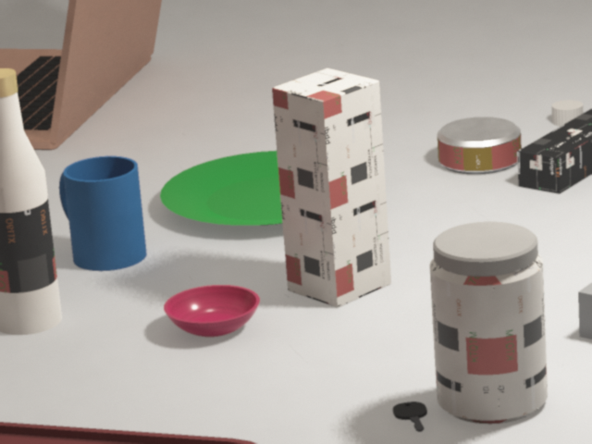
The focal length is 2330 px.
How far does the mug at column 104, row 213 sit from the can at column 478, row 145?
1.3 ft
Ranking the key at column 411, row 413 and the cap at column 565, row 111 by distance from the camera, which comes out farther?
the cap
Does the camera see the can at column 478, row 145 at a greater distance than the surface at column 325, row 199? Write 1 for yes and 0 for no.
1
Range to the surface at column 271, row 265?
7.1 ft
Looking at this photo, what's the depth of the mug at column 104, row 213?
7.0 ft
